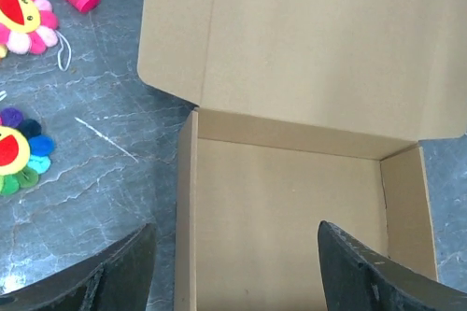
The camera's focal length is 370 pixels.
Input: Which edge of the photo, left or right, is the corrugated brown paper box @ <319, 66> farther from?
Output: left
Input: On which side should I place a label so it sits over the corrugated brown paper box @ <319, 66>, right or left?
Output: right
